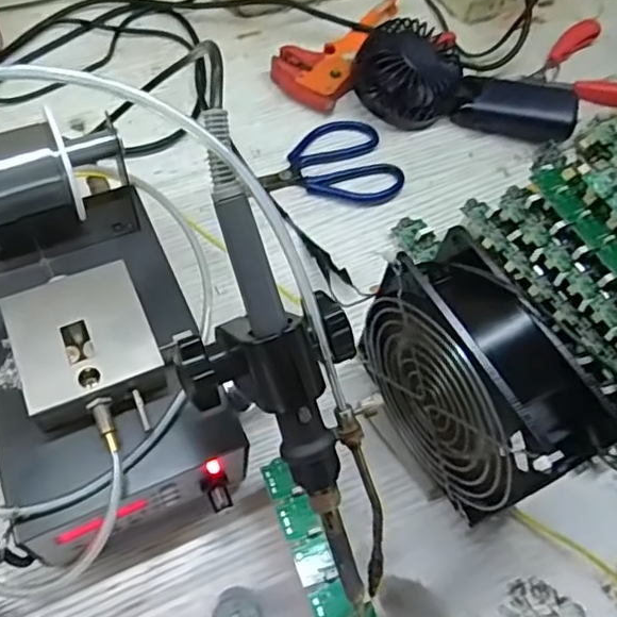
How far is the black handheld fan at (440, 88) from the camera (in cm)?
52.5
